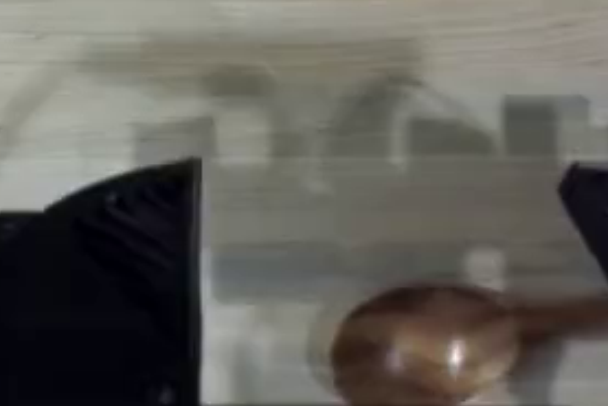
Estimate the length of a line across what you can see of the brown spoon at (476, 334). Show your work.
True span ≈ 5.2 cm
Opposite edges: (476, 288), (476, 393)
Span in the image = 393 - 288 = 105 px
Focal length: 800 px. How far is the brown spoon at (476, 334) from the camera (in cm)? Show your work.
Depth = focal length · true span / span in the image = 800 · 5.2 / 105 = 39.6 cm
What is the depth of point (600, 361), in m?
0.422
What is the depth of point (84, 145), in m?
0.431
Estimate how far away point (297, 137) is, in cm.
42.7
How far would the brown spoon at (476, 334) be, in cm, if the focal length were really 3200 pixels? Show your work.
Depth = focal length · true span / span in the image = 3200 · 5.2 / 105 = 158.5 cm
